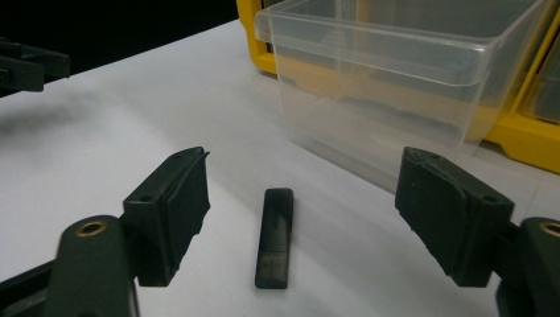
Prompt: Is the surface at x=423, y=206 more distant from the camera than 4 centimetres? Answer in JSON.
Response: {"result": true}

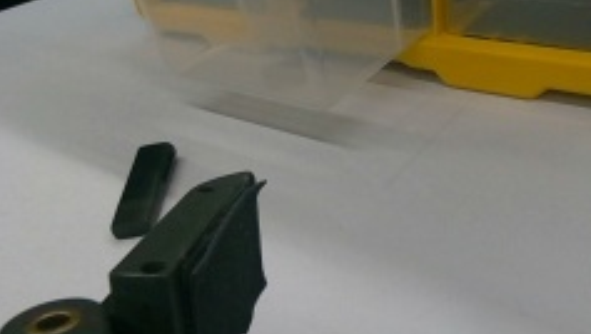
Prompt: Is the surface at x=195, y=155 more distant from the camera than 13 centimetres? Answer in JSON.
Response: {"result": true}

